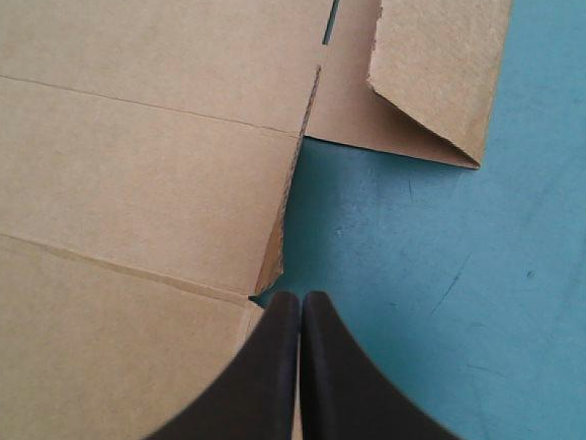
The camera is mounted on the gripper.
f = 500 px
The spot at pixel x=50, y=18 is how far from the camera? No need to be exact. Depth: 0.35 m.
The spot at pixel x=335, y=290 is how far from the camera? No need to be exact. Depth: 0.28 m.
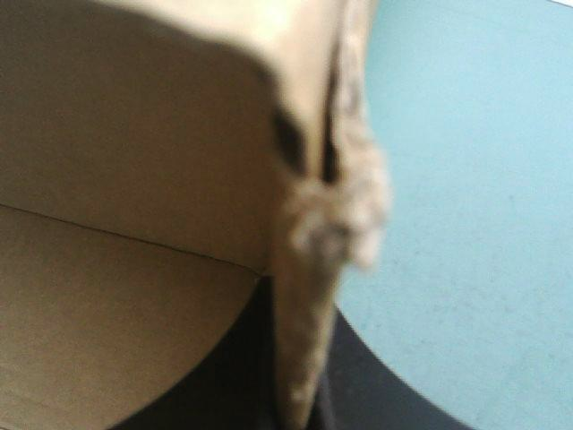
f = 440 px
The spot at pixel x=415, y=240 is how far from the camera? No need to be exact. Depth: 0.24 m.
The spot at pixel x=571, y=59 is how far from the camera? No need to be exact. Depth: 0.32 m.
